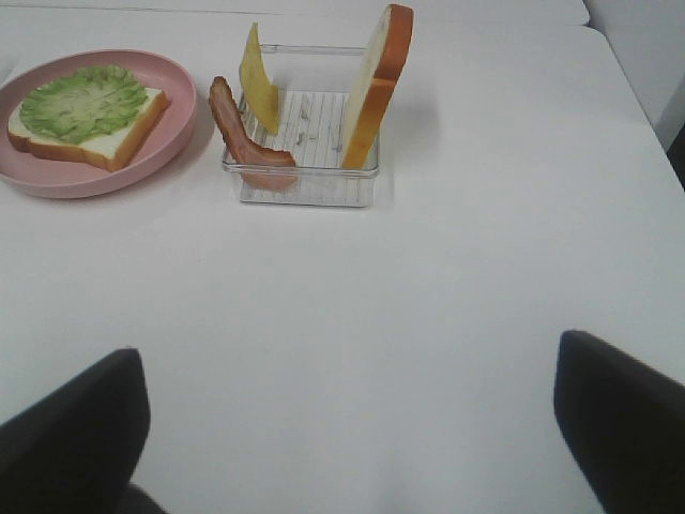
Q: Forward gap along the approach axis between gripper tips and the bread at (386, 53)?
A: 338 millimeters
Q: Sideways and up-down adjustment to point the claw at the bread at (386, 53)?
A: 42 millimeters right / 57 millimeters up
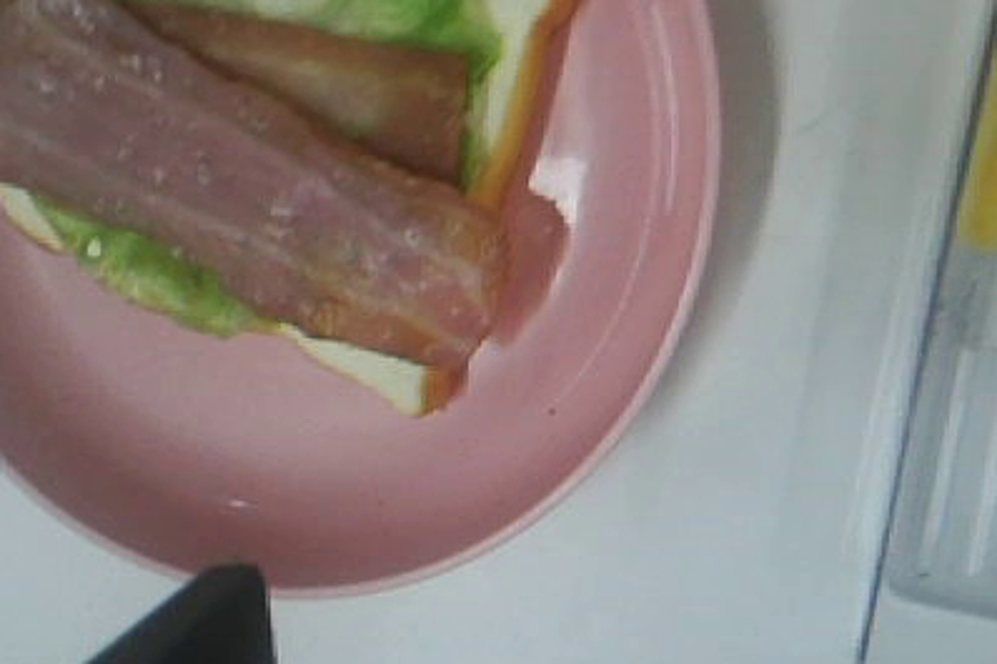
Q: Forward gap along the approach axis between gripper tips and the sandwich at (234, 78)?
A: 182 millimeters
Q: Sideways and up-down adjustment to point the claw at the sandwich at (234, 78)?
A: 87 millimeters left / 20 millimeters up
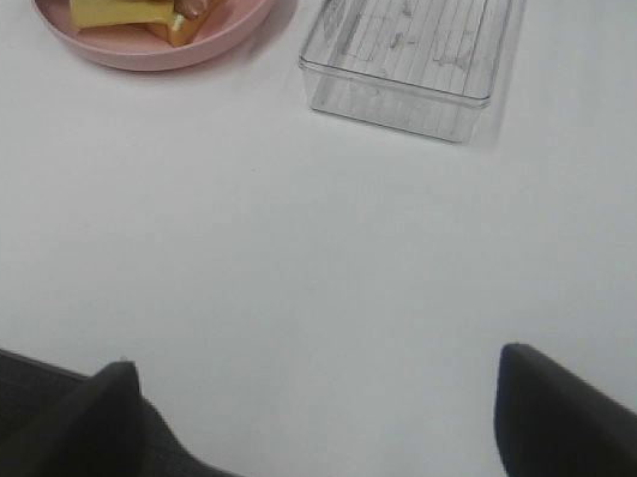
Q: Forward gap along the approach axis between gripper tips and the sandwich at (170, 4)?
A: 399 millimeters
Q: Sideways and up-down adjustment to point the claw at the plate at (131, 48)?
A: 131 millimeters left / 43 millimeters up
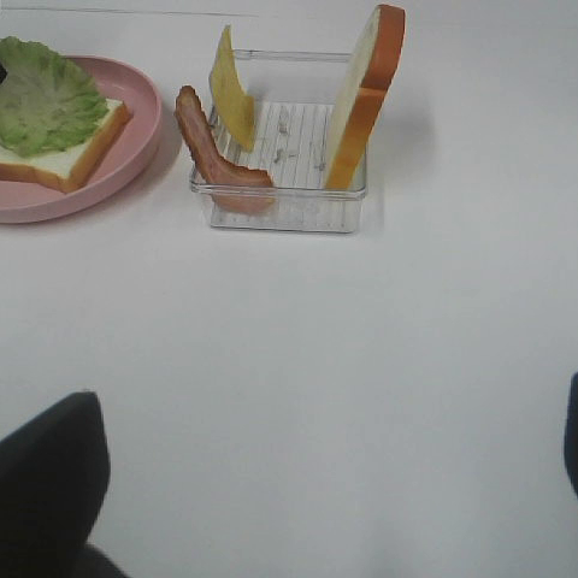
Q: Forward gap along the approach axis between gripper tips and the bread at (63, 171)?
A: 387 millimeters
